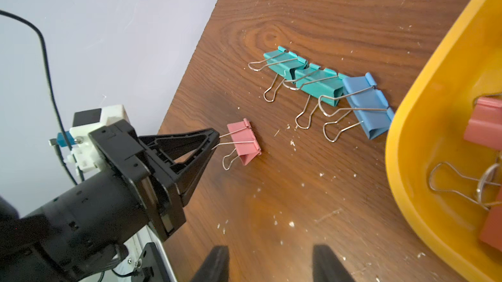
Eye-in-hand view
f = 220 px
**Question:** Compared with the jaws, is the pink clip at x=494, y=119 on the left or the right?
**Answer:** right

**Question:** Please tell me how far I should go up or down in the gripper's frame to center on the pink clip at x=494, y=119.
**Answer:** 0.037 m up

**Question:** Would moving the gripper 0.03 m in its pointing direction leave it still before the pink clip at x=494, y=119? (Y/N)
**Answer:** Y

